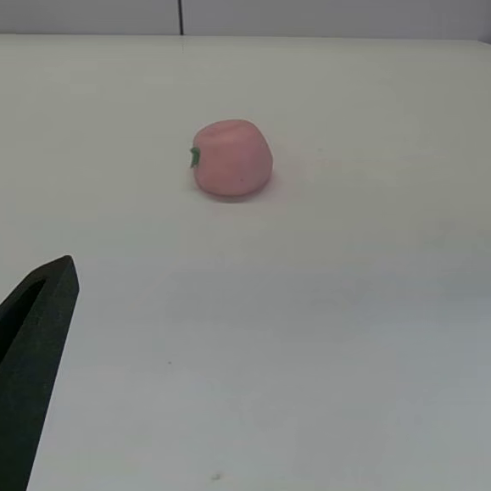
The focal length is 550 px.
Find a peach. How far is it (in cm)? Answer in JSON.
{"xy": [231, 159], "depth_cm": 39.8}
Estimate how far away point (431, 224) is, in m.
0.396
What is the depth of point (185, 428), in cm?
27.8
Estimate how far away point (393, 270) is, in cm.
36.1
